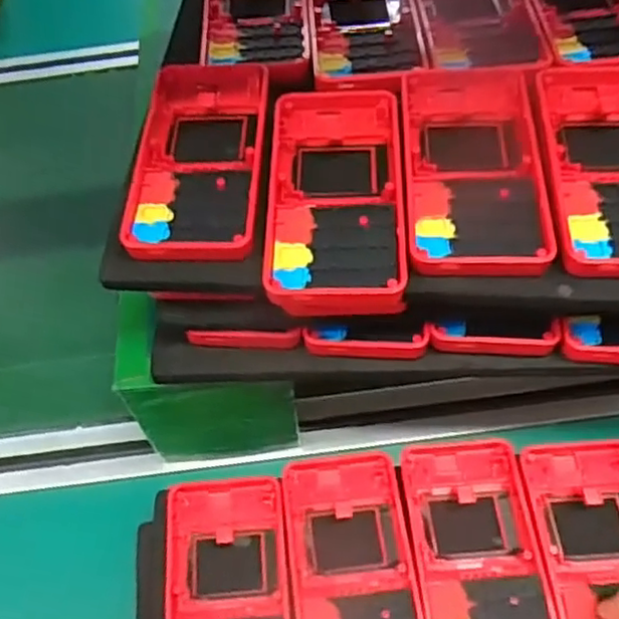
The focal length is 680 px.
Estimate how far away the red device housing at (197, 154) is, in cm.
34.4
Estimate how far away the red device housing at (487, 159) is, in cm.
32.4
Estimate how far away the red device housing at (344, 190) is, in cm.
32.6
